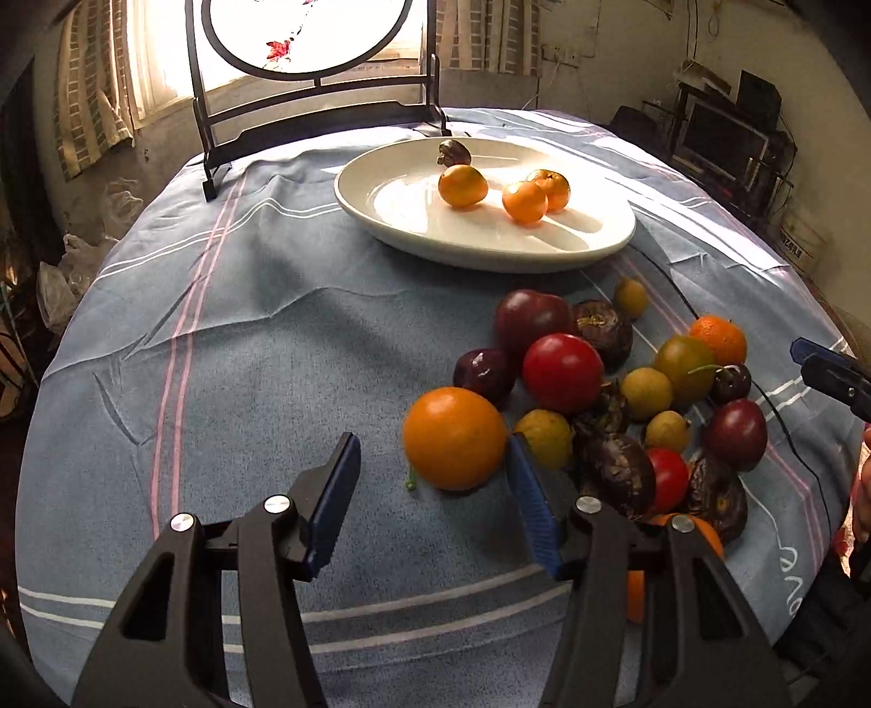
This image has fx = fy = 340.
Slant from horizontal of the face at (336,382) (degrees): 0
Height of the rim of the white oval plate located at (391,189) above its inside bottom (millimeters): 29
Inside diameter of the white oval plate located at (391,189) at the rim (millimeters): 248
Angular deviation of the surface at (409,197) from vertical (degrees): 85
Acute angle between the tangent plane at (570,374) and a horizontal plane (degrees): 38
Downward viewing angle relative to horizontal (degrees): 51
